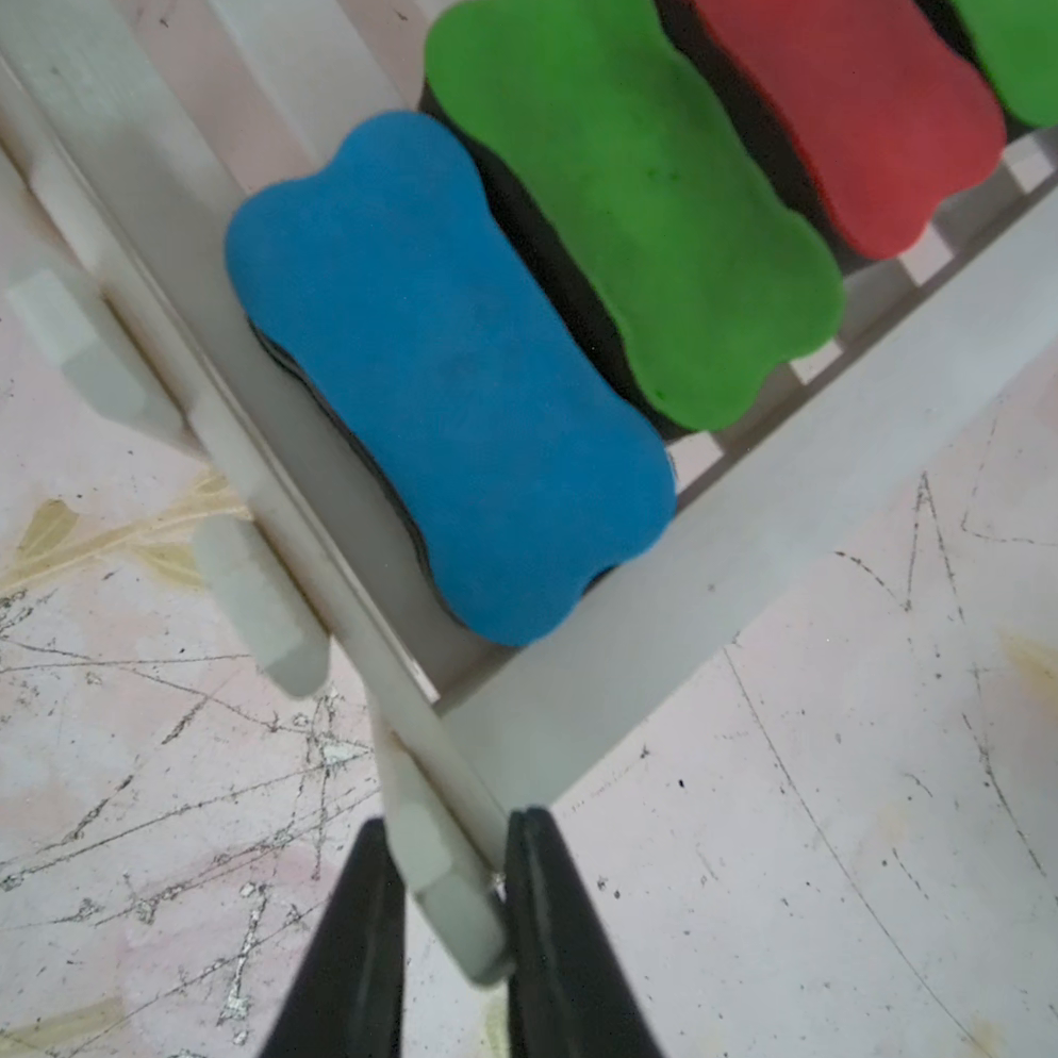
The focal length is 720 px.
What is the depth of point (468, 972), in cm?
8.1
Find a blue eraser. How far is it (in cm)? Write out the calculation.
Position in the image: (386, 290)
Endpoints: (316, 173), (591, 581)
Span in pixels = √((591 − 316)² + (581 − 173)²) = 492 px
Physical span ≈ 6.4 cm
Depth = focal length × physical span / span in pixels = 720 × 6.4 / 492 = 9.4 cm
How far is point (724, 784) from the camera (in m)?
0.255
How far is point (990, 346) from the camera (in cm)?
12.4
